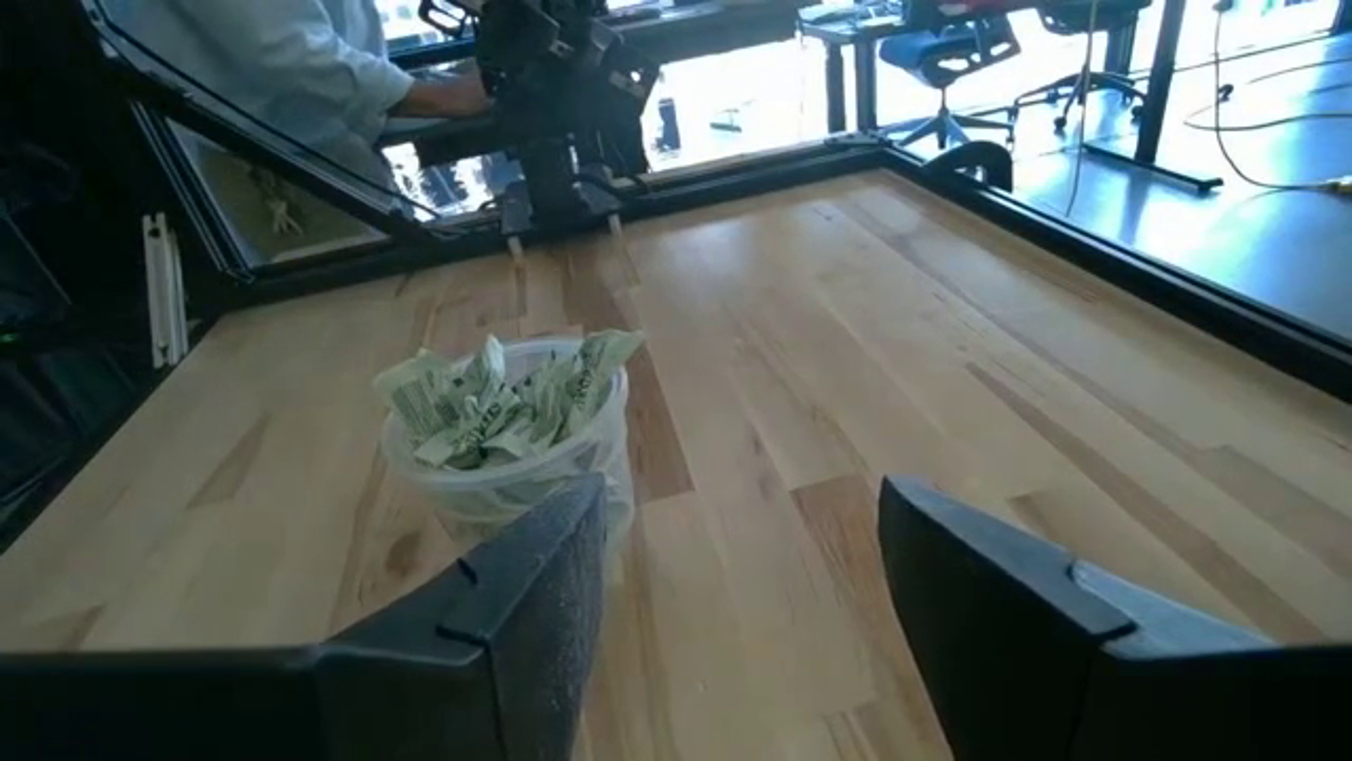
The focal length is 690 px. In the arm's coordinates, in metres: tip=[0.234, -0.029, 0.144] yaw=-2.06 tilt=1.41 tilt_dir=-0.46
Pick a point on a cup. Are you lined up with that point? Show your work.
Cup: pixel (510, 485)
Spot straight below the gripper: below the picture
Error right in the picture ≈ -0.092 m
Error up in the picture ≈ 0.121 m
Picture right, in the arm's axes = (cos(yaw), sin(yaw)) = (cos(-2.06), sin(-2.06)) = (-0.470, -0.883)
Picture up, in the arm's axes = (-sin(yaw), cos(yaw)) = (0.883, -0.470)
Move = error right × picture right + error up × picture up = -0.092 × (-0.470, -0.883) + 0.121 × (0.883, -0.470) = (0.150, 0.024) m
Target = tip + move = (0.234, -0.029) + (0.150, 0.024) = (0.384, -0.005) m
Length of the move = √(0.150² + 0.024²) = 0.152 m
Lined up (within 0.02 m)? 0.152 ≥ 0.02, so no
